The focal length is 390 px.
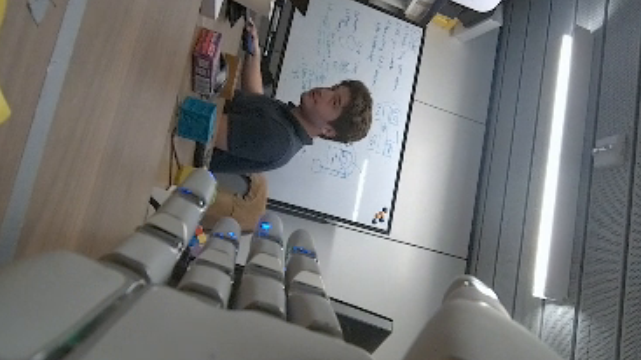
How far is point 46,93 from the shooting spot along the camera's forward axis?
23.0 centimetres

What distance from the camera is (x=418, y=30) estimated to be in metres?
2.408

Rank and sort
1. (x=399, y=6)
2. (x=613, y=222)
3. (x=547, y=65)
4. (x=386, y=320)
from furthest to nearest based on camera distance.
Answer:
(x=399, y=6), (x=547, y=65), (x=613, y=222), (x=386, y=320)

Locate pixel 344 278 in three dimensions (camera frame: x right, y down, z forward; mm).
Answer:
(152, 544, 2239)

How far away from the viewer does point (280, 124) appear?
139.2 cm

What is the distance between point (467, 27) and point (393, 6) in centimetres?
53.4

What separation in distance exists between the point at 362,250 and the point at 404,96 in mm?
879

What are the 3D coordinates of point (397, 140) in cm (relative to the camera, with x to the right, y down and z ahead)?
(45.6, -20.4, 226.3)

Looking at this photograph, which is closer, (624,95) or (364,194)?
(624,95)

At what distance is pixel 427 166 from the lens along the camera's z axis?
246.9cm

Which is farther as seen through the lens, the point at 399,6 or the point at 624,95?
the point at 399,6

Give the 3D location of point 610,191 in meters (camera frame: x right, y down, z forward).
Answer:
(1.238, 0.047, 1.590)

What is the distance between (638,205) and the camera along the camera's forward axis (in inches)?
57.07

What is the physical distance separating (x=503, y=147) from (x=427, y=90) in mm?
593

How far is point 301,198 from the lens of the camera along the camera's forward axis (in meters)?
2.075

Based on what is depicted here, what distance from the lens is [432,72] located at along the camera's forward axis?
2583 millimetres

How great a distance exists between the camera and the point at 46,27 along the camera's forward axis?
22.0 cm

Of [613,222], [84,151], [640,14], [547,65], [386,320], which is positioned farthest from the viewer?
[547,65]

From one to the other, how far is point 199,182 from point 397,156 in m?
2.160

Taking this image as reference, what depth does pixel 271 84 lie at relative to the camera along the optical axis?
2.137 m

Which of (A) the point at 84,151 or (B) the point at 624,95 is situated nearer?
(A) the point at 84,151

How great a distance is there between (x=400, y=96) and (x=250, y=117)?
121.1 centimetres

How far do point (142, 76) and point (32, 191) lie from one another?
0.576 feet
